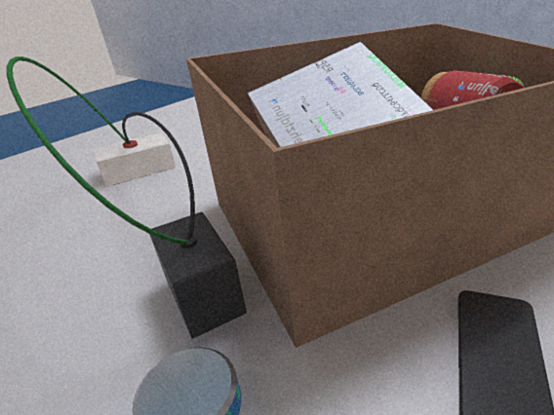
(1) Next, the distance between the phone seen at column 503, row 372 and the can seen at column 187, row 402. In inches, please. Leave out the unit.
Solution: 11.0
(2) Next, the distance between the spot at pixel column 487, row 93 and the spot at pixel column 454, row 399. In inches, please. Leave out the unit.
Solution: 12.4
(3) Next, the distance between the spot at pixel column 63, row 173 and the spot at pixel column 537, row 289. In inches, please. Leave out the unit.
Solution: 30.9
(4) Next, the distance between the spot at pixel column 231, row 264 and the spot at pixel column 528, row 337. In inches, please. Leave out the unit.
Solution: 11.9
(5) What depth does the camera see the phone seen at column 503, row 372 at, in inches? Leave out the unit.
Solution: 12.9
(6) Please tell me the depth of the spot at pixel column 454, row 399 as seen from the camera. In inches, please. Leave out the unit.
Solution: 12.7
